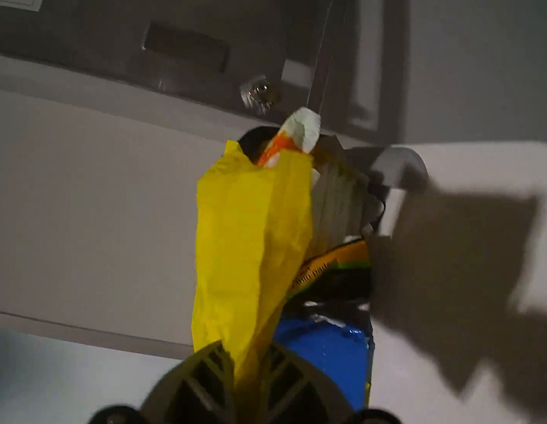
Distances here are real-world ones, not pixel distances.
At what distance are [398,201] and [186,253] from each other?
57.0 cm

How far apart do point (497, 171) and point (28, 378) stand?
283.9 cm

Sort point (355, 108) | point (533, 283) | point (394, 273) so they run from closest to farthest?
1. point (533, 283)
2. point (394, 273)
3. point (355, 108)

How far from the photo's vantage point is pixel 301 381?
9.6cm

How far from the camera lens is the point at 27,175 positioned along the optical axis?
0.662 m

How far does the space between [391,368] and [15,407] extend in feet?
9.632

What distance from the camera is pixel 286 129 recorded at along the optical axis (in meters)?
0.243

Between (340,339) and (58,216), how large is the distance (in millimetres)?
649

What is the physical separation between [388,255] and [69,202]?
64.6cm

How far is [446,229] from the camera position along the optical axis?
207mm

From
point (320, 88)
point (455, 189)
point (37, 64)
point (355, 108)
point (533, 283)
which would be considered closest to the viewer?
point (533, 283)

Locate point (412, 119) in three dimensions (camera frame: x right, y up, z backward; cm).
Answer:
(19.4, 12.9, -52.4)

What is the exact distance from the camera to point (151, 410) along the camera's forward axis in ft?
0.261

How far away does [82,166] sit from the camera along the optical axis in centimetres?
68.7

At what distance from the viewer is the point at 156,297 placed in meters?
0.752

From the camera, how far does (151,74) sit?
0.374 m

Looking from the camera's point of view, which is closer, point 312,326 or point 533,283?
point 533,283

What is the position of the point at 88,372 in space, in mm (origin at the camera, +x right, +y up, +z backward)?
(-1217, -1054, -2243)

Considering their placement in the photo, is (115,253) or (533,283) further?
(115,253)

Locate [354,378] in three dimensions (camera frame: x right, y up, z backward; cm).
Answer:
(5.3, -10.5, -22.8)

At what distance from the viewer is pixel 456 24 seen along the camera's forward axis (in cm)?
51.9

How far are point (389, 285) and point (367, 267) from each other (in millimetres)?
23
